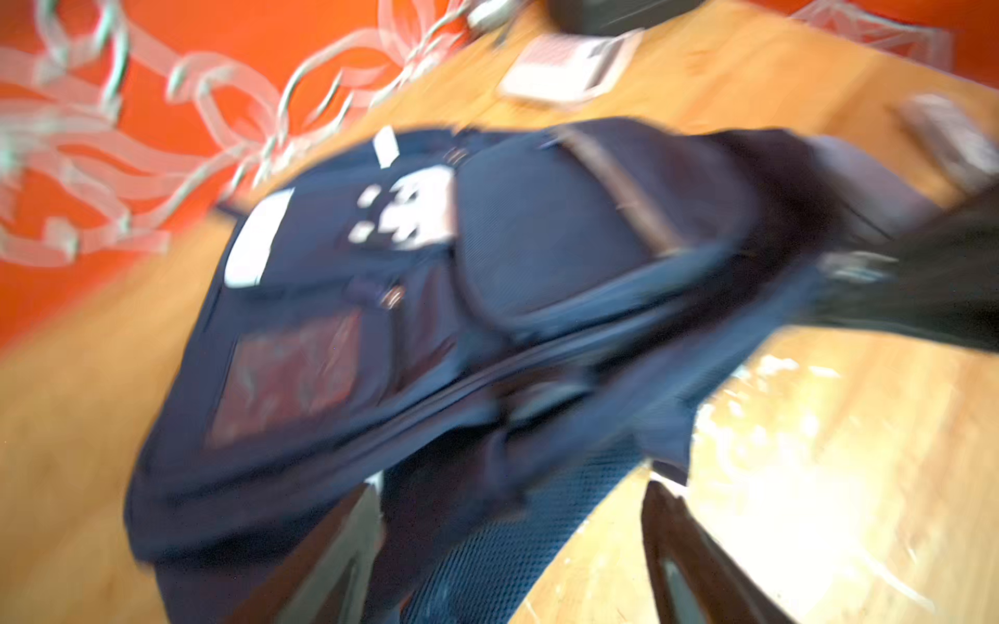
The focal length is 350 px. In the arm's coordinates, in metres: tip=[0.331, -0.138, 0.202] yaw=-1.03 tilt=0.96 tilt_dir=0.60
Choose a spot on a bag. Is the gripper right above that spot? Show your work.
Bag: at (490, 304)
Going straight down, the gripper lands at: (526, 502)
Offset right in the picture ~ -0.012 m
Offset up in the picture ~ 0.089 m
Picture right, in the arm's axes = (cos(yaw), sin(yaw)) = (cos(-1.03), sin(-1.03)) = (0.515, -0.857)
Picture up, in the arm's axes = (-sin(yaw), cos(yaw)) = (0.857, 0.515)
Move = offset right * picture right + offset up * picture up = -0.012 * (0.515, -0.857) + 0.089 * (0.857, 0.515) = (0.070, 0.056) m
Goal = tip + move = (0.331, -0.138) + (0.070, 0.056) = (0.401, -0.082) m
Distance to move = sqrt(0.070**2 + 0.056**2) = 0.090 m
Lined up (within 0.02 m)? 0.090 >= 0.02, so no
